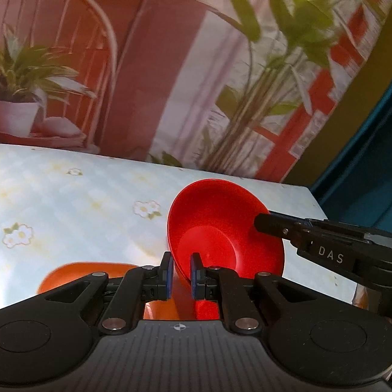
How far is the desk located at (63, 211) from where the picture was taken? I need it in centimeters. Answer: Around 27.9 cm
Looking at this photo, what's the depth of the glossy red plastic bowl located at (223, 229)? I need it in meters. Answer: Around 0.223 m
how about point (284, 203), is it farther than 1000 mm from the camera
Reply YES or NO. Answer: NO
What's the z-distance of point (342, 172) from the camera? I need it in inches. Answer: Around 26.5 in
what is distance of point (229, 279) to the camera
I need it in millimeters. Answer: Around 92 mm
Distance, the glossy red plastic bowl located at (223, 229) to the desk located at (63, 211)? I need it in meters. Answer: Around 0.222 m
